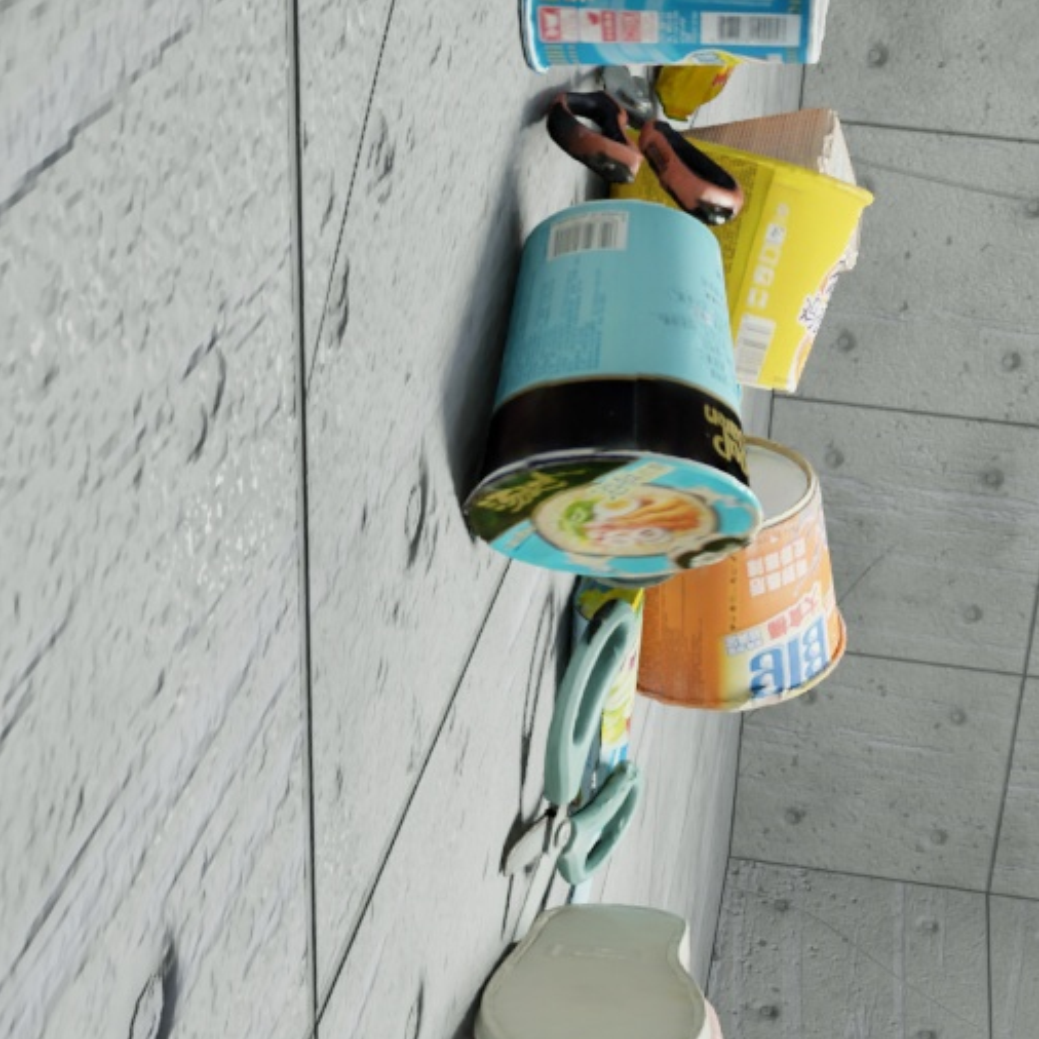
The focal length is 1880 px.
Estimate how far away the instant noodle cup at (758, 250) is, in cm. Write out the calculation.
Edge pixels: (644, 170), (795, 390)
True span across the line of sight ≈ 13.5 cm
Apparent span = √((795 - 644)² + (390 - 170)²) = 267 px
Distance = focal length × true span / apparent span = 1880 × 13.5 / 267 = 95.1 cm
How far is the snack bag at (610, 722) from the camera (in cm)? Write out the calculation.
Edge pixels: (606, 586), (583, 901)
True span across the line of sight ≈ 17.5 cm
Apparent span = √((606 - 583)² + (901 - 586)²) = 316 px
Distance = focal length × true span / apparent span = 1880 × 17.5 / 316 = 104.1 cm
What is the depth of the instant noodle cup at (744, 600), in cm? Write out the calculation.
Edge pixels: (747, 438), (747, 710)
True span across the line of sight ≈ 16.1 cm
Apparent span = 710 - 438 = 272 px
Distance = focal length × true span / apparent span = 1880 × 16.1 / 272 = 111.3 cm
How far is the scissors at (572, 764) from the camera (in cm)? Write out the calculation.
Edge pixels: (633, 590), (557, 886)
True span across the line of sight ≈ 15.3 cm
Apparent span = √((633 - 557)² + (886 - 590)²) = 306 px
Distance = focal length × true span / apparent span = 1880 × 15.3 / 306 = 94.0 cm
